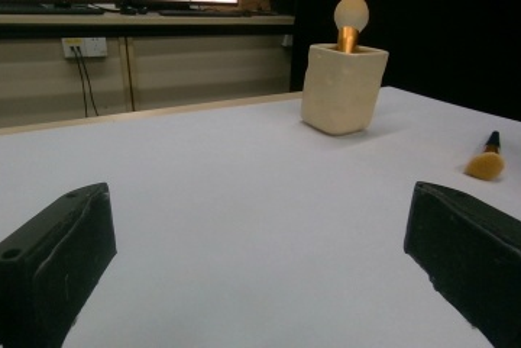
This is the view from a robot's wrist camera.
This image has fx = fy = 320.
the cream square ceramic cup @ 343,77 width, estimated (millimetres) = 98
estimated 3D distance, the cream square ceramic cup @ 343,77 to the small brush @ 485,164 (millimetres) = 181
